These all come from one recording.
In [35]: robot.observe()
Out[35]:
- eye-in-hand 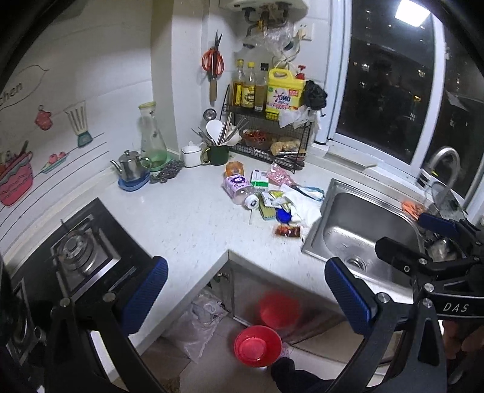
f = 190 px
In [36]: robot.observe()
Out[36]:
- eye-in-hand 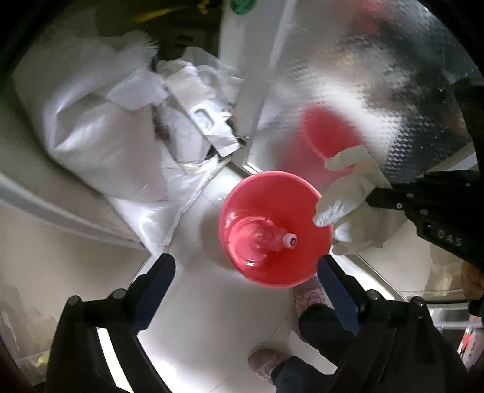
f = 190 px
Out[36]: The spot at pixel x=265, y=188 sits 385 mm from the camera.
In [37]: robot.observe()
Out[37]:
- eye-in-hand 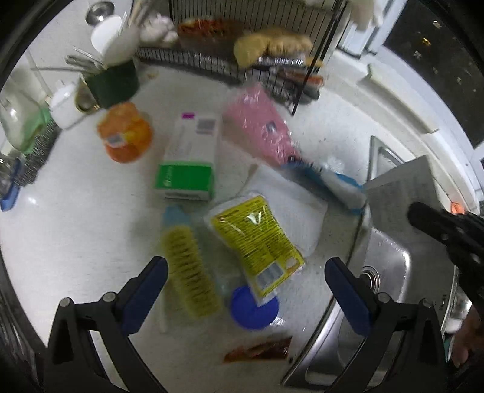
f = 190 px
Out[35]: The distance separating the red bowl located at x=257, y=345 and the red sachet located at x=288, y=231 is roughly 767 mm.
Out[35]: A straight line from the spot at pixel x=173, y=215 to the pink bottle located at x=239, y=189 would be 198 mm long.
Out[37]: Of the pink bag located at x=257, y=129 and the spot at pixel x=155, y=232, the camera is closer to the spot at pixel x=155, y=232.
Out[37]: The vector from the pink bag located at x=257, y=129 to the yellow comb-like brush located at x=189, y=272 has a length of 186 mm.
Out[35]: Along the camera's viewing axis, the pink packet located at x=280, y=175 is 595 mm out.
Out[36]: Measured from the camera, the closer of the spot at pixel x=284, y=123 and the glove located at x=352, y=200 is the glove located at x=352, y=200.
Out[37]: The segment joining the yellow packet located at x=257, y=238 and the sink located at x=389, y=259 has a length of 213 mm.
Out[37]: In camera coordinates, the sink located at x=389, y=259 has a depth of 203 mm.
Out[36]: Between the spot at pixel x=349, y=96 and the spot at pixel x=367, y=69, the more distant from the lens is the spot at pixel x=349, y=96.
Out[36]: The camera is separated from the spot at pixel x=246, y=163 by 509 mm.
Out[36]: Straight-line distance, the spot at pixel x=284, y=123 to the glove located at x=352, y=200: 224 mm.
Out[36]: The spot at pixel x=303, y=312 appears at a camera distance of 435 mm.
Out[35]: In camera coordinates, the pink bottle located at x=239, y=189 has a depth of 511 mm.
